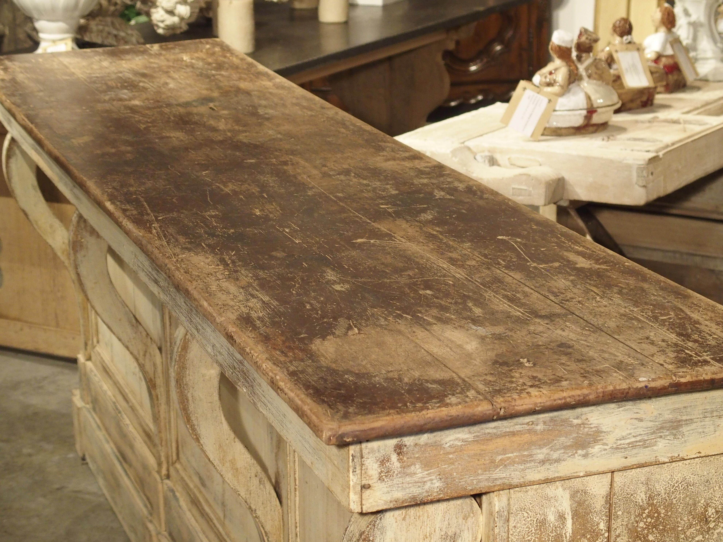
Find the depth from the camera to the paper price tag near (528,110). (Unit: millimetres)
2910 millimetres
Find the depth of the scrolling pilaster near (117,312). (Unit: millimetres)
2414 millimetres
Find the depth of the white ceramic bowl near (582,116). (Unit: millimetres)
2876 millimetres
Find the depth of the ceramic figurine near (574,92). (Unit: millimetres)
2889 millimetres
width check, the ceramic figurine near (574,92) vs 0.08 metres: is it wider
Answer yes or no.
Yes
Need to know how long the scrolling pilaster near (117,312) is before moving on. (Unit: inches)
19.8 inches
